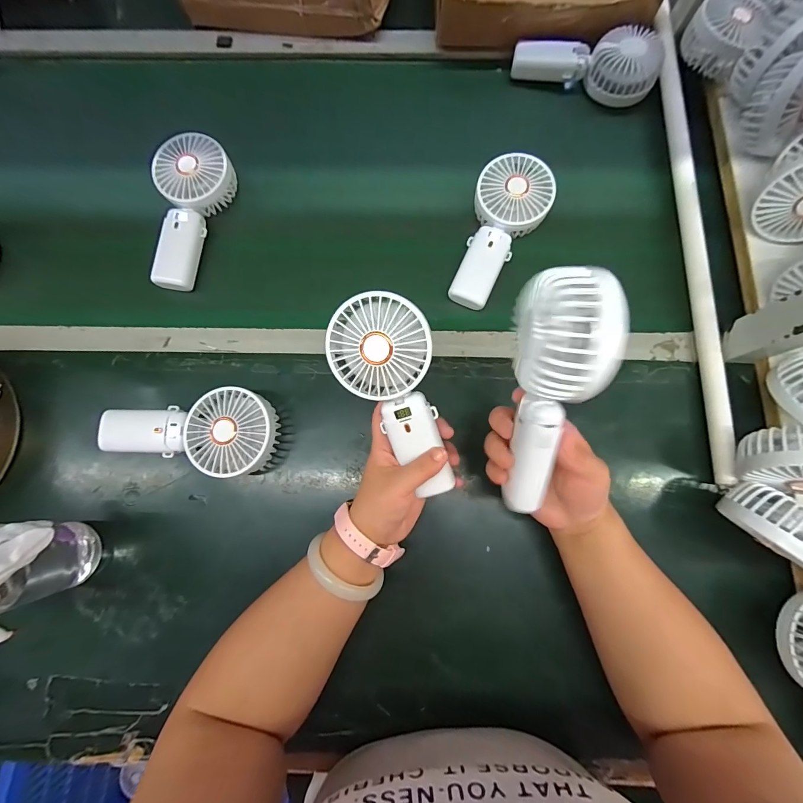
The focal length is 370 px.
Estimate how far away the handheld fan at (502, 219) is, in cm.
43.2
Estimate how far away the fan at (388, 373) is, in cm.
33.0
